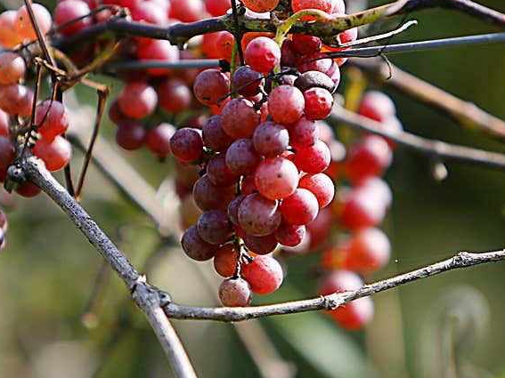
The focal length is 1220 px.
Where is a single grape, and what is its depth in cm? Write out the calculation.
Position in the image: (368, 157)
Endpoints: (347, 175), (386, 142)
Apparent size = √((386 - 347)² + (175 - 142)²) = 51 px
Physical size ≈ 2.4 cm
Distance = focal length · physical size / apparent size = 1220 · 2.4 / 51 = 57.4 cm
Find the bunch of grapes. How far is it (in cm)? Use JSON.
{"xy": [261, 140], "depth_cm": 38.2}
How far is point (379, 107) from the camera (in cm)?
57.6
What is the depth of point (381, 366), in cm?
68.9
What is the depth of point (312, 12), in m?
0.391
